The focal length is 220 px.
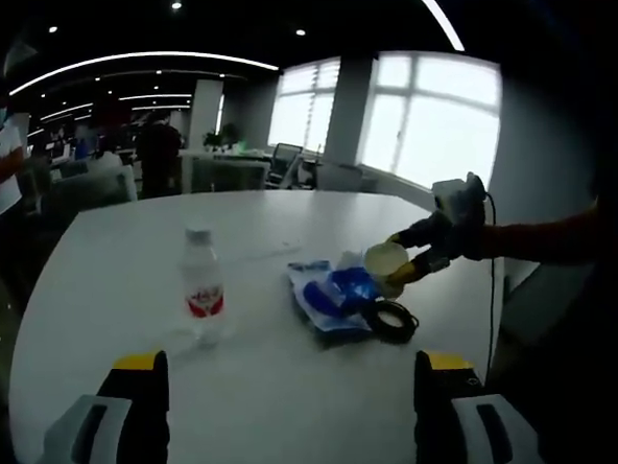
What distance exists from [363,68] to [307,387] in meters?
3.266

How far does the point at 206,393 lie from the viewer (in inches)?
7.84

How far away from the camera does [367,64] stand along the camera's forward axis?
2250 mm

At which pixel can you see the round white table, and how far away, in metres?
(135, 240), 0.470 metres

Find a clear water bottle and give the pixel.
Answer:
(203, 290)

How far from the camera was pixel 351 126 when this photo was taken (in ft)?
8.784

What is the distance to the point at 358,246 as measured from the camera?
2.026 ft

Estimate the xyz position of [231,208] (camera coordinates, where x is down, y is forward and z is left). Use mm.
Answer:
(-86, 750, 275)

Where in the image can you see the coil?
[390, 321]

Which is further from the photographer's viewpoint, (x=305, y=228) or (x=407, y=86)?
(x=407, y=86)

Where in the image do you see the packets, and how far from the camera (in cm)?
[330, 296], 37.7 cm

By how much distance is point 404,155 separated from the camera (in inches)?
89.32

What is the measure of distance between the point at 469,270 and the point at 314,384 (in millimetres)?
634

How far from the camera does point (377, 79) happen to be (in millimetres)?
2318

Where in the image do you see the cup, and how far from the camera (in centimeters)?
(384, 260), 34.8 centimeters

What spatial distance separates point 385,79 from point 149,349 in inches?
124.79

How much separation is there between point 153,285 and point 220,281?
0.742 ft

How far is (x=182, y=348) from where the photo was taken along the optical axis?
0.250 m

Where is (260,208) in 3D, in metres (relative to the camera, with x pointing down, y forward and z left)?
(-0.084, 0.774, 0.172)

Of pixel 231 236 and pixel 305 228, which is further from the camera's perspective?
pixel 305 228

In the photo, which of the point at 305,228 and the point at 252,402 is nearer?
the point at 252,402

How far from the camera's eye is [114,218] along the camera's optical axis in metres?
0.563
